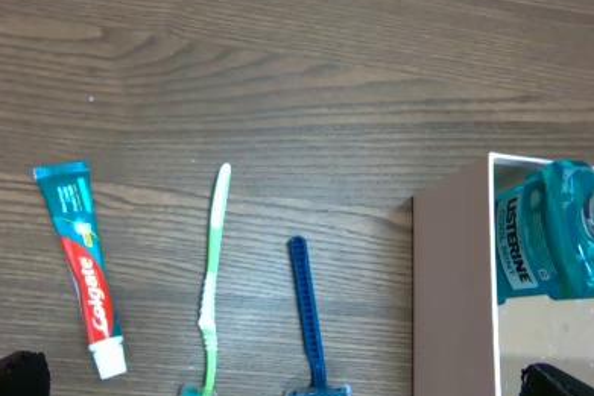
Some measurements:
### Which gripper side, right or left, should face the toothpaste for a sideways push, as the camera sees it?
Left

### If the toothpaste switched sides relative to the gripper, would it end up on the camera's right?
Yes

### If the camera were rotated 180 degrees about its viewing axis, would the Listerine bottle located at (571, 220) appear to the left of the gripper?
Yes

